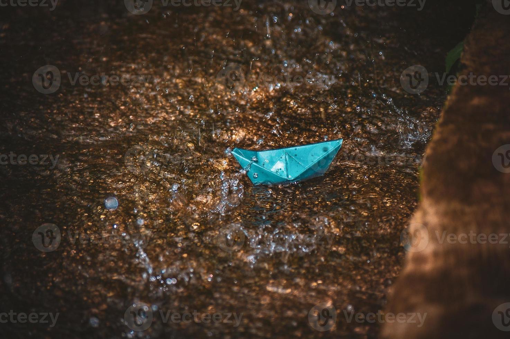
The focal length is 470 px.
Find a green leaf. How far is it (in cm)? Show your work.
Position in the image: (454, 55)
Endpoints: (446, 72), (462, 41)
Size in the image = sqrt((462 - 446)^2 + (72 - 41)^2) = 35 px
True size ≈ 4.0 cm
Distance = focal length * true size / size in the image = 470 * 4.0 / 35 = 53.7 cm
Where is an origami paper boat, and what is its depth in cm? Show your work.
Position in the image: (288, 162)
Endpoints: (243, 167), (336, 154)
Size in the image = sqrt((336 - 243)^2 + (167 - 154)^2) = 94 px
True size ≈ 9.4 cm
Distance = focal length * true size / size in the image = 470 * 9.4 / 94 = 47.0 cm
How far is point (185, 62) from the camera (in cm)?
56.0
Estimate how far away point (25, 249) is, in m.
0.41
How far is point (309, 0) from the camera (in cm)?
55.6
